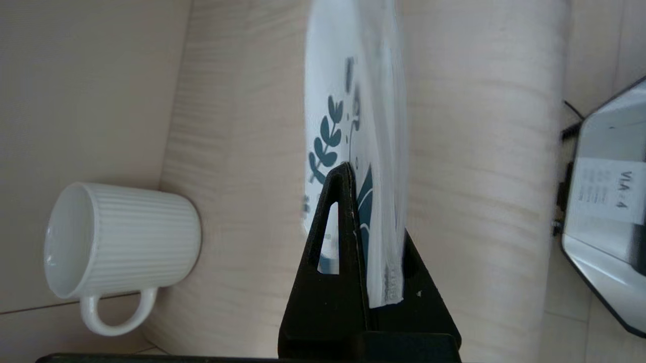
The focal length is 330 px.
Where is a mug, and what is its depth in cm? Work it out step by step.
Location: (119, 242)
Endpoints: (111, 336), (129, 187)
Size in pixels = √((129 - 111)² + (336 - 187)²) = 150 px
Physical size ≈ 12.5 cm
Depth = focal length × physical size / size in pixels = 330 × 12.5 / 150 = 27.5 cm
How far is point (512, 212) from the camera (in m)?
0.188
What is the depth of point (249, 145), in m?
0.301
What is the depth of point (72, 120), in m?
0.300
